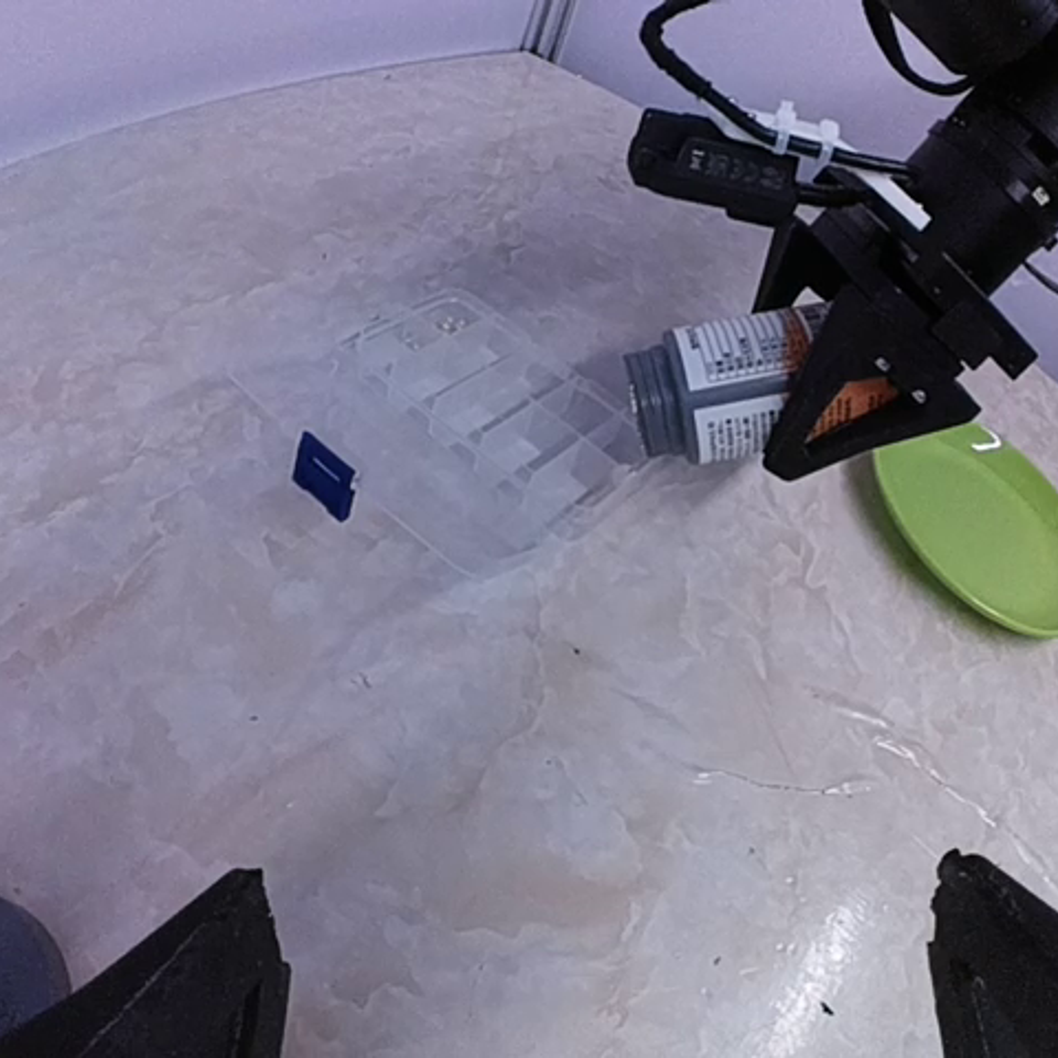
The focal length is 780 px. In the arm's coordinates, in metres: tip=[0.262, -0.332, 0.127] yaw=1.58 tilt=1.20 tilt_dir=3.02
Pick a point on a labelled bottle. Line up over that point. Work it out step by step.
Labelled bottle: at (708, 386)
Spot straight below the gripper: (473, 1006)
Gap right in the image ≈ 0.058 m
Gap up in the image ≈ 0.190 m
Image right, in the arm's axes = (cos(yaw), sin(yaw)) = (cos(1.58), sin(1.58)) = (-0.009, 1.000)
Image up, in the arm's axes = (-sin(yaw), cos(yaw)) = (-1.000, -0.009)
Move = gap right × image right + gap up × image up = 0.058 × (-0.009, 1.000) + 0.190 × (-1.000, -0.009) = (-0.191, 0.056) m
New position = tip + move = (0.262, -0.332) + (-0.191, 0.056) = (0.071, -0.276) m
Length of the move = √((-0.191)² + 0.056²) = 0.199 m
Already lined up (within 0.02 m)? 0.199 ≥ 0.02, so no
